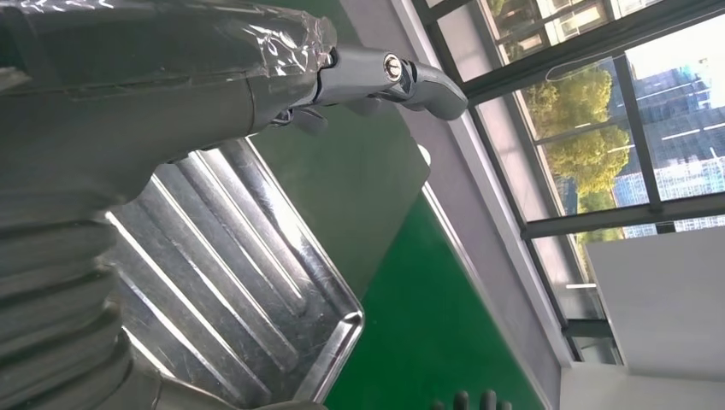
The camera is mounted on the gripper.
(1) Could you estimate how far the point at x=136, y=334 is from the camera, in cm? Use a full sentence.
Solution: Looking through the camera, the point at x=136, y=334 is about 27 cm away.
